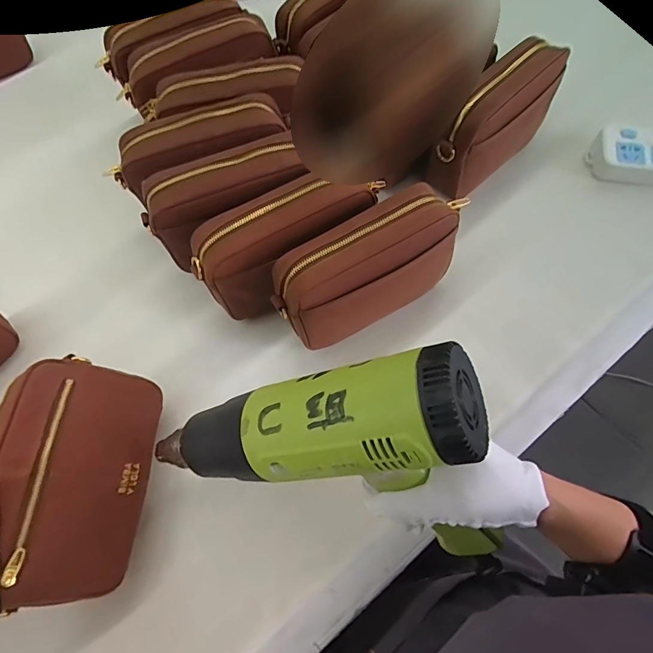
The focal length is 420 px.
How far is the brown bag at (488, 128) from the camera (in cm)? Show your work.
Edge pixels: (547, 43), (449, 198)
Real span ≈ 22.0 cm
Span in the image = √((547 - 449)² + (198 - 43)²) = 183 px
Depth = focal length · real span / span in the image = 420 · 22.0 / 183 = 50.5 cm
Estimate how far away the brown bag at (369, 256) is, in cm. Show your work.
Edge pixels: (274, 306), (466, 200)
Real span ≈ 21.8 cm
Span in the image = √((466 - 274)² + (306 - 200)²) = 219 px
Depth = focal length · real span / span in the image = 420 · 21.8 / 219 = 41.8 cm
